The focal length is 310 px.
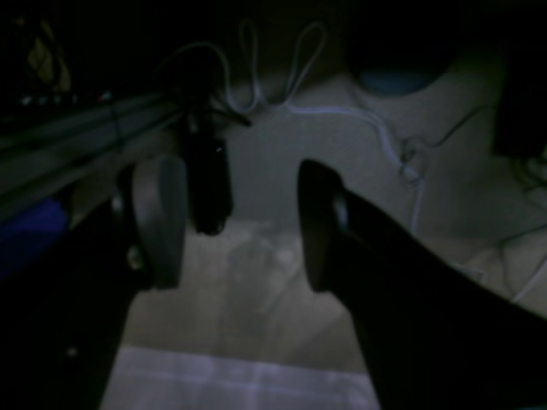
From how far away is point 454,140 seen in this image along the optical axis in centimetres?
73.6

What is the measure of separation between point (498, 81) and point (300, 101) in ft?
1.306

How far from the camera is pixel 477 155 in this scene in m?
0.748

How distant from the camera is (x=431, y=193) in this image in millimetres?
788

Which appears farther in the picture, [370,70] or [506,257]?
[506,257]

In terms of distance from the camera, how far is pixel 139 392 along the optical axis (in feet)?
2.677

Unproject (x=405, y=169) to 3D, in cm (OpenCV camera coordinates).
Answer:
(30.6, -8.2, 76.7)

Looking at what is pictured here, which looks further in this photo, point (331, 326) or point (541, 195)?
point (331, 326)

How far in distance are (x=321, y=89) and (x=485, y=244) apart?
1.868ft

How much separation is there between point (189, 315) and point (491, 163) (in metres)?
0.899

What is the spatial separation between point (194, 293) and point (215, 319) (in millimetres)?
114

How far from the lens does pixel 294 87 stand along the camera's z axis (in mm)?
698

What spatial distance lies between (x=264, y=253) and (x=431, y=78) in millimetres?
562

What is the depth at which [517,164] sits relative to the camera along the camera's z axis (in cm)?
75.3

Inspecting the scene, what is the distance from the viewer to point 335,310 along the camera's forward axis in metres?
0.942

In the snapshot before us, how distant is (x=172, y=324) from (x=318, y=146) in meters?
0.717

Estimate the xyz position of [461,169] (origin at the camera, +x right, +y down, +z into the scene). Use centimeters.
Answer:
(42.8, -8.0, 76.3)

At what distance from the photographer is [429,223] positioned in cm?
82.0

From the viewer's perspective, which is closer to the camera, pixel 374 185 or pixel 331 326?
pixel 374 185

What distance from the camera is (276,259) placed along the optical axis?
0.875 meters

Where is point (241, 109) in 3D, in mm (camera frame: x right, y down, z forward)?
(-76, -220, 716)
